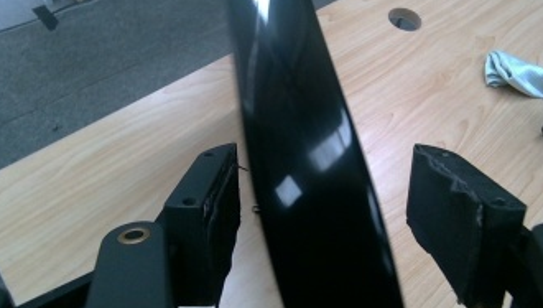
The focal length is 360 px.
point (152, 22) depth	1.413 meters
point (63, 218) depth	0.329 meters
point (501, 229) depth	0.069 meters
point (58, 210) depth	0.333 meters
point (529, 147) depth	0.403 meters
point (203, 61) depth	1.328 meters
